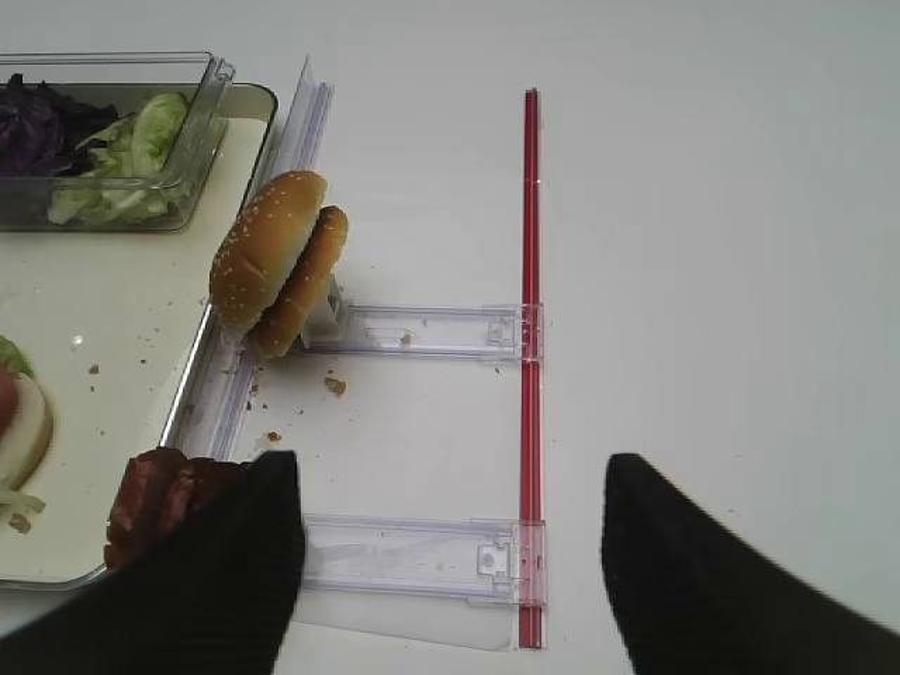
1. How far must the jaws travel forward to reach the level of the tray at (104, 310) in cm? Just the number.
28.8
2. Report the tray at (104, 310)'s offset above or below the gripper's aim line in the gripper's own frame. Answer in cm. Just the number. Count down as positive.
7.4
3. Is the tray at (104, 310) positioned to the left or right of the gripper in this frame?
left
